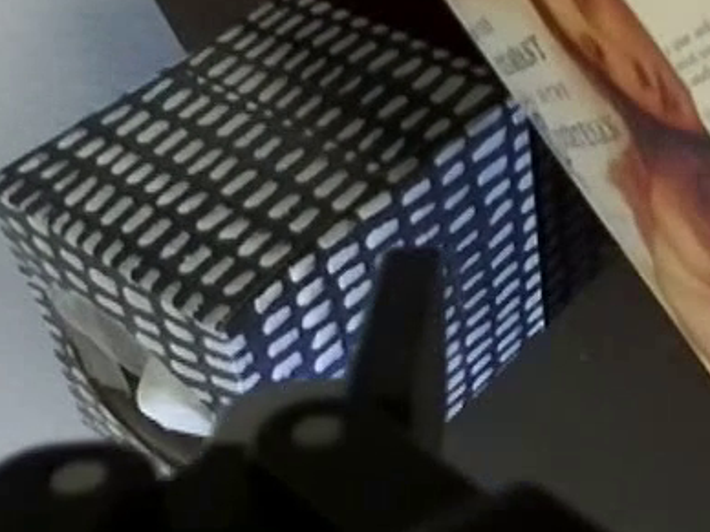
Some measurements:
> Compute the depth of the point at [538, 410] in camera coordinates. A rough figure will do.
57 cm
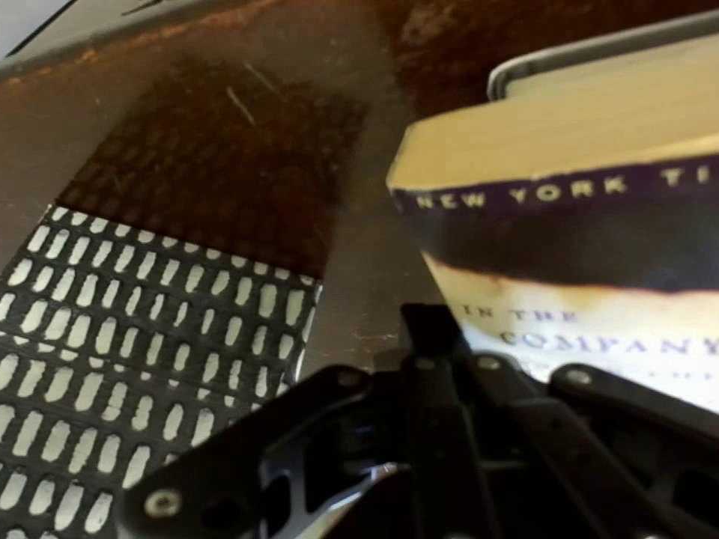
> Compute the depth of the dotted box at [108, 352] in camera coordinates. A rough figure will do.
18 cm
